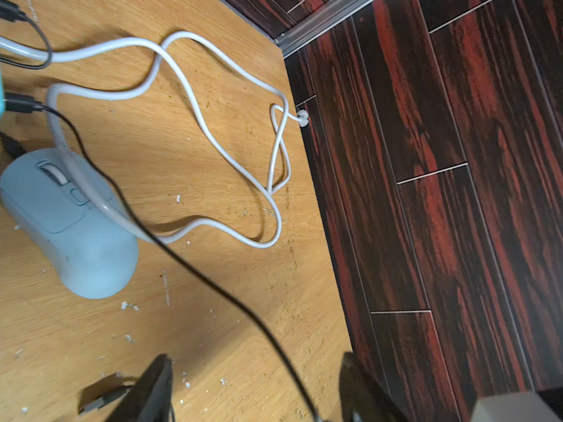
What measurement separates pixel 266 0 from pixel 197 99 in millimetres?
272

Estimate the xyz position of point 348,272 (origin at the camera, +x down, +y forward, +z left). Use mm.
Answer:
(118, 612, -134)

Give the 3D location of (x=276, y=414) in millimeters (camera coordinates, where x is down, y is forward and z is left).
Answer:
(231, 352, 9)

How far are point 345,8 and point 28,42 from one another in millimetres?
542

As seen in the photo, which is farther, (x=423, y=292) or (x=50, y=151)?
(x=423, y=292)

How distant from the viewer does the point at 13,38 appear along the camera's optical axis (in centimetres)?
18.7

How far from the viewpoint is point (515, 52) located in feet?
1.539

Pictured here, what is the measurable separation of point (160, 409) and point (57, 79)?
0.823ft

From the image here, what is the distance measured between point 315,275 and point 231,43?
1.288 feet

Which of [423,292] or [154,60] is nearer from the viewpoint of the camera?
[154,60]

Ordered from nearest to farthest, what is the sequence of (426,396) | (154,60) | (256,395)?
(154,60) < (256,395) < (426,396)

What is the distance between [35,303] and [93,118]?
0.144 meters

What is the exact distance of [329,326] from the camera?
520 mm

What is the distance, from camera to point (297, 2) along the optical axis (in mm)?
526

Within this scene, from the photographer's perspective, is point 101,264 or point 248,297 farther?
point 248,297

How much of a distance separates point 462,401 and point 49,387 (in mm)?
619

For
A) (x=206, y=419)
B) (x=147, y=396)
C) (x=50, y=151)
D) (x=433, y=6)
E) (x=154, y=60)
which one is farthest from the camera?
(x=433, y=6)

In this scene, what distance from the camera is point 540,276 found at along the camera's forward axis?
47.4 cm

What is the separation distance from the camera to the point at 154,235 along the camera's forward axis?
0.252 meters

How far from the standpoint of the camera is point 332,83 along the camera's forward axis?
1.982ft

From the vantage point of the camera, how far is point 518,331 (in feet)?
1.609

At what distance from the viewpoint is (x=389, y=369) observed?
58.8cm

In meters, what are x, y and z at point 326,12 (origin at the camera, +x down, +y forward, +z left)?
(-0.368, 0.566, -0.084)
